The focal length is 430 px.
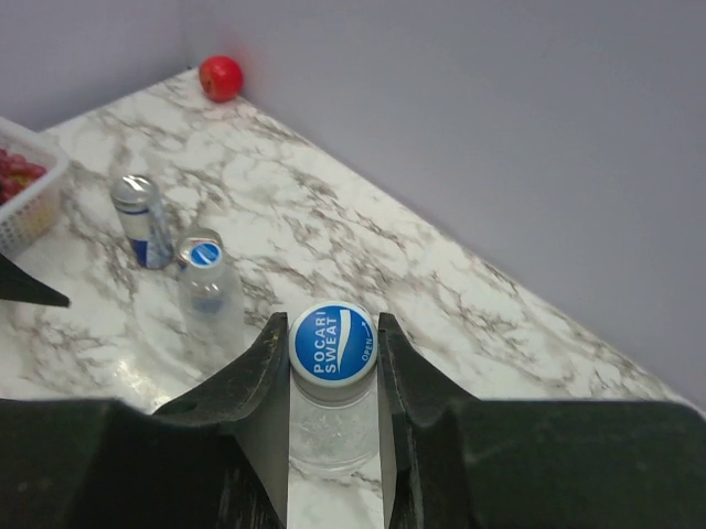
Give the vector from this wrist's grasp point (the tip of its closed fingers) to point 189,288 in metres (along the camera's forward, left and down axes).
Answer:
(0.249, 0.147, 0.000)

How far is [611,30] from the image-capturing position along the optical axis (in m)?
0.426

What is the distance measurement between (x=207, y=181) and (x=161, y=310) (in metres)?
0.244

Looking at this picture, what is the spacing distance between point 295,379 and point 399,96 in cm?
58.5

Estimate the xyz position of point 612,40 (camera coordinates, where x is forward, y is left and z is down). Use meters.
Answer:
(0.431, -0.259, -0.228)

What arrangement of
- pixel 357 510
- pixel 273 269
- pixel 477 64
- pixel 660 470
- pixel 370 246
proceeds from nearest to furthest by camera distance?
1. pixel 660 470
2. pixel 357 510
3. pixel 477 64
4. pixel 273 269
5. pixel 370 246

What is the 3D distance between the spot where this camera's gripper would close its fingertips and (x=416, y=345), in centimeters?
47.1

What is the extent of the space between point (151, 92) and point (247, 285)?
47.6cm

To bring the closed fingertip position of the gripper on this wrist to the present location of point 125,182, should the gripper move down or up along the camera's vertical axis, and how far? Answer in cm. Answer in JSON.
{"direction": "up", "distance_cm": 11.8}

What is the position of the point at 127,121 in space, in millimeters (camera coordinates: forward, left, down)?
(756, 403, -256)

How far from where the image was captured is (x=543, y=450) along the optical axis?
3.2 centimetres

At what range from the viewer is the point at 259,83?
0.809 metres

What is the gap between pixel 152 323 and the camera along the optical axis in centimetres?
55.3

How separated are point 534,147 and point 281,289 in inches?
15.26

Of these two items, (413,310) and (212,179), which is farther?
(212,179)

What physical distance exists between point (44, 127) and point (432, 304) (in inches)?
28.80

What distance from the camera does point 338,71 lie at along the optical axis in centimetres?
67.5

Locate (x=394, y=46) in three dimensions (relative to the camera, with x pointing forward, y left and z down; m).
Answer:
(0.587, -0.052, -0.300)

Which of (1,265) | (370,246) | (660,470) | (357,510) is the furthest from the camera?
(370,246)

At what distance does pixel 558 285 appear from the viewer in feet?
2.180

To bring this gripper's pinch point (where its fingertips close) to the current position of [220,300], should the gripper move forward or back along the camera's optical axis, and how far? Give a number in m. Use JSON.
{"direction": "forward", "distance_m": 0.254}

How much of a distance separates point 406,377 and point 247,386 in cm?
3.2

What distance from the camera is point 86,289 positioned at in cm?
56.4

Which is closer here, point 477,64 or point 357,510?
point 357,510

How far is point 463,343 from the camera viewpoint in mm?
618

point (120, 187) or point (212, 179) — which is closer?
point (120, 187)

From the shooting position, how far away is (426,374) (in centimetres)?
9.2
